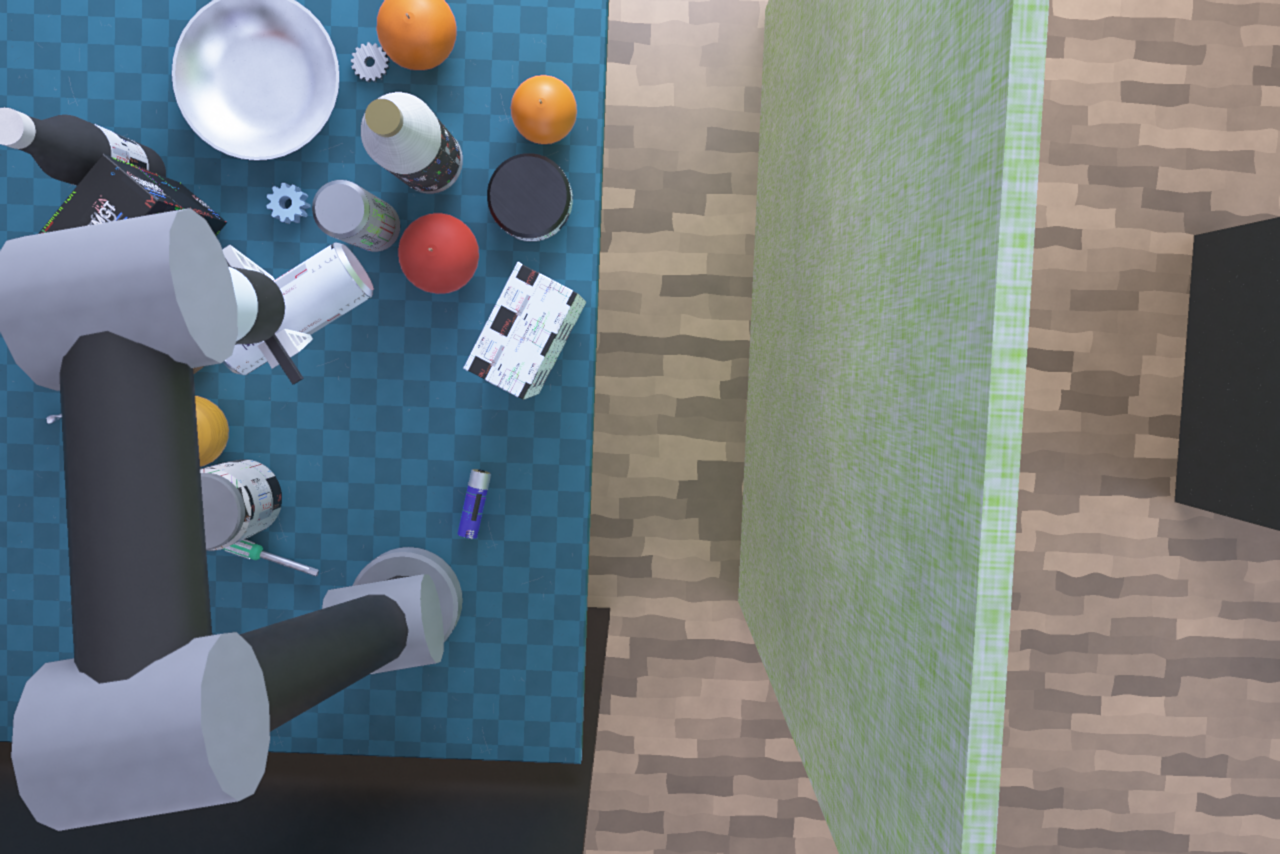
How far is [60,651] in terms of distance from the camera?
3.748 ft

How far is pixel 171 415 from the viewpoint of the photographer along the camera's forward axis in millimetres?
567

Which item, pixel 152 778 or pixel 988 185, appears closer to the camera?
pixel 152 778

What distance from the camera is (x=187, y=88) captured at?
107.8 centimetres

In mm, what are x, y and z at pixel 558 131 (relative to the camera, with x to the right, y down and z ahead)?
(-81, -293, 1061)

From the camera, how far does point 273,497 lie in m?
1.10

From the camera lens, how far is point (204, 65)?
108.8cm

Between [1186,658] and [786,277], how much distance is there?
1157 mm

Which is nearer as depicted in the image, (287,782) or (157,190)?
(157,190)

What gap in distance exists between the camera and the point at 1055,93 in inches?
76.20

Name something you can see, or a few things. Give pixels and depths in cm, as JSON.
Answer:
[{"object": "bowl", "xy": [255, 76], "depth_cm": 109.8}]

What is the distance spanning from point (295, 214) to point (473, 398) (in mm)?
260

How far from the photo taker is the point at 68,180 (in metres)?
0.97

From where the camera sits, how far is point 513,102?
1.06 meters

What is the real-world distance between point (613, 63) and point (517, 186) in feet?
3.13

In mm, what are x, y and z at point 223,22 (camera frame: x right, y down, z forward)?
(-420, -408, 1080)

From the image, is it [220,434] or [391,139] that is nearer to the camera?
[391,139]

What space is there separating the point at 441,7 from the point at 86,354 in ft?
2.03
